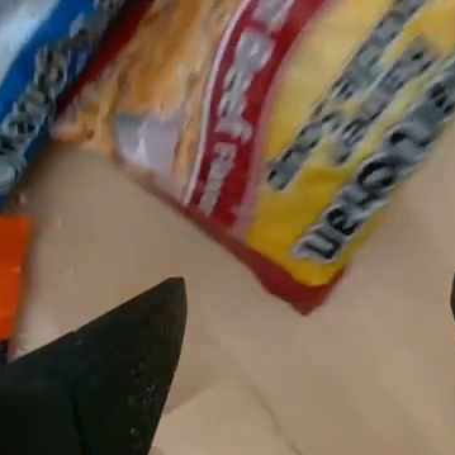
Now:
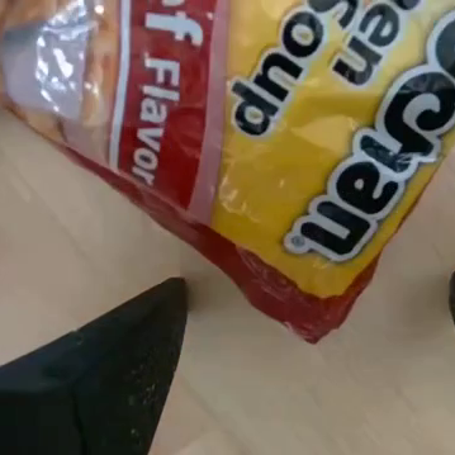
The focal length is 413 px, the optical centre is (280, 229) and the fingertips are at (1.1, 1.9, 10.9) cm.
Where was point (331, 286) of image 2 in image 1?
[318, 278]
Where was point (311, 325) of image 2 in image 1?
[304, 303]
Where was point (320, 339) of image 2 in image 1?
[310, 313]
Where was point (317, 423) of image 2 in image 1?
[306, 372]
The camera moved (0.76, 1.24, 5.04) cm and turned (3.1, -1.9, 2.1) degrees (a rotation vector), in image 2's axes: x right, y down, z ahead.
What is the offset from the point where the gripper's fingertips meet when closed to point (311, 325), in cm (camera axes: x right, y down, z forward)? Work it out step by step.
Match in image 1: (304, 303)
Lens distortion: small
Without the rotation = (304, 303) rotated by (-3.1, 1.9, -2.1) degrees = (321, 325)
Shift in x = 321 − 311 = 10 px
Pixels from centre = 321 − 280 = 41 px
Depth = (focal length × move right − pixels from centre × move ahead) / shift = (413 × 0.76 − 41 × 5.04) / 10 = (313.88 − 206.64) / 10 = 107.24 / 10 = 10.7 cm
Right of the camera = (x − centre x) × depth / focal length = (311 − 280) × 10.7 / 413 = 0.8 cm
Down from the camera = (y − centre y) × depth / focal length = (325 − 229) × 10.7 / 413 = 2.5 cm
From the fingertips = (right, down, depth) − fingertips = (0.8, 2.5, 10.7) − (1.1, 1.9, 10.9) = (-0.3, 0.6, -0.2) cm
Is that point where the fingertips would close? yes
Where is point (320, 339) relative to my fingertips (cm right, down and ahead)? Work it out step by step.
Match in image 1: (310, 313)
Lens distortion: small
Without the rotation = (310, 313) rotated by (-3.1, 1.9, -2.1) degrees = (328, 335)
Shift in x = 328 − 320 = 8 px, too small to triangulate
Depth by eye ≈ 11.4 cm
Right of the camera = (x − centre x) × depth / focal length = (320 − 280) × 11.4 / 413 = 1.1 cm
Down from the camera = (y − centre y) × depth / focal length = (339 − 229) × 11.4 / 413 = 3.0 cm
From the fingertips = (right, down, depth) − fingertips = (1.1, 3.0, 11.4) − (1.1, 1.9, 10.9) = (0.0, 1.1, 0.5) cm
Is that point where the fingertips would close? maybe
